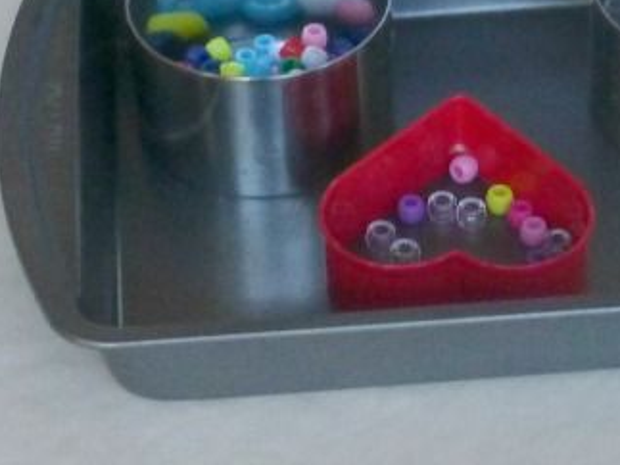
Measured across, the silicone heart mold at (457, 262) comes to 8 cm.
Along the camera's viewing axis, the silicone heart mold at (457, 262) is 77 cm out.
